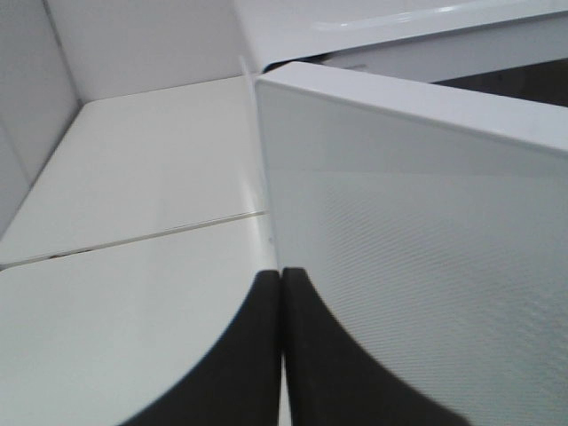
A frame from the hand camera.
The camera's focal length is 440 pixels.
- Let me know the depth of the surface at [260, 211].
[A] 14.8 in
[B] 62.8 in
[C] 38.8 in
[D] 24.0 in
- D
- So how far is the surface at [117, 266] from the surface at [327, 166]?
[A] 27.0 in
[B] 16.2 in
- B
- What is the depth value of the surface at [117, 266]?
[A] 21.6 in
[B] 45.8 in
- A
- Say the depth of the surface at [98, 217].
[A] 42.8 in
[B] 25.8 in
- B
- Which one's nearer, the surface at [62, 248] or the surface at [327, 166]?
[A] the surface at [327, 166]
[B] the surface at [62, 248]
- A
